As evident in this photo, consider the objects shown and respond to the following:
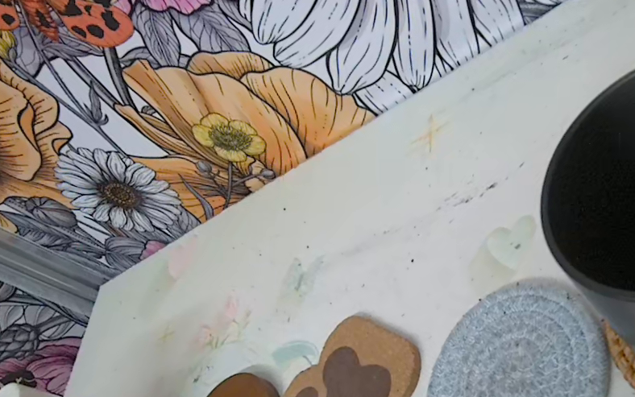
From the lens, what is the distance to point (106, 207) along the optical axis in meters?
0.71

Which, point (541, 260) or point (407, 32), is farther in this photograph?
point (407, 32)

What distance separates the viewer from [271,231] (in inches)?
20.84

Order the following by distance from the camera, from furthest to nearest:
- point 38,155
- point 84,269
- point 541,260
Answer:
point 84,269 > point 38,155 > point 541,260

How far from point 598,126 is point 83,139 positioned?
0.55 metres

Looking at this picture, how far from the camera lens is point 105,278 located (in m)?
0.83

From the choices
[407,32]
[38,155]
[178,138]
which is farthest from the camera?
[38,155]

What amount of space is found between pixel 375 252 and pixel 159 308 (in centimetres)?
30.6

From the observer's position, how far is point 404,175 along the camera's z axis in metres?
0.42

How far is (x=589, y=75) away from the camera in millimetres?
332

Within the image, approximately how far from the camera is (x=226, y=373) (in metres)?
0.46

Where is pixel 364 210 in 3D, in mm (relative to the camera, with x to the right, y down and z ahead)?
(38, 10, 437)

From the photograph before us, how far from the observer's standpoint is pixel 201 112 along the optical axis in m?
0.58

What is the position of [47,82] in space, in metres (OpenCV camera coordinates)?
(-0.219, -0.083, 0.587)

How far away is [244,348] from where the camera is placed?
18.26 inches

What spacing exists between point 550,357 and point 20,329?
71.0 cm

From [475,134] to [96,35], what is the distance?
322 mm

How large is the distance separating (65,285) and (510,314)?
0.68 meters

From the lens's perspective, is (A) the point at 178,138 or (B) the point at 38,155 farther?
(B) the point at 38,155

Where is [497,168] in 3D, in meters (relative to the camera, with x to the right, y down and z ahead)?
(0.117, -0.019, 0.350)

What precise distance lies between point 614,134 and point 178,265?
526 mm

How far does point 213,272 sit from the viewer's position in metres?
0.57

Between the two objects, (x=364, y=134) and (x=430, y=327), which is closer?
(x=430, y=327)
